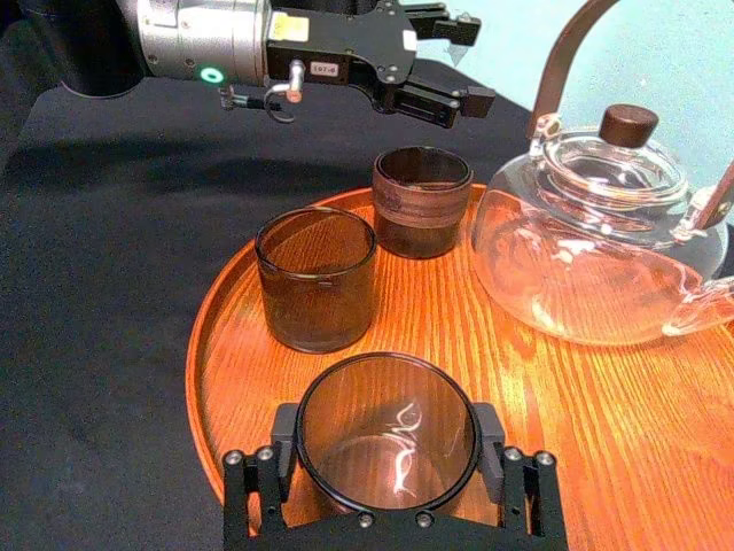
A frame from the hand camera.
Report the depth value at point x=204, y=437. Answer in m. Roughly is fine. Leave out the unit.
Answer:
0.20
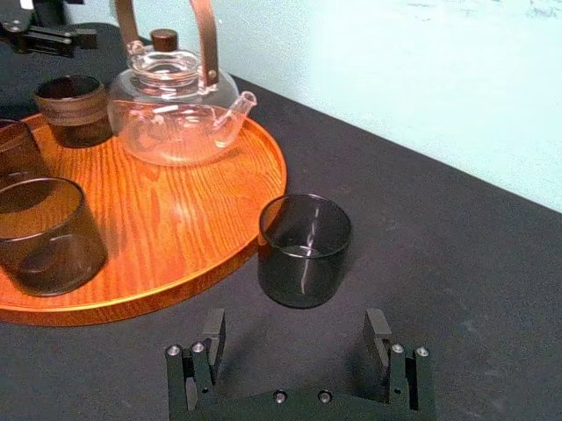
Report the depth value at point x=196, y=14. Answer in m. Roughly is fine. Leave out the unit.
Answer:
0.29
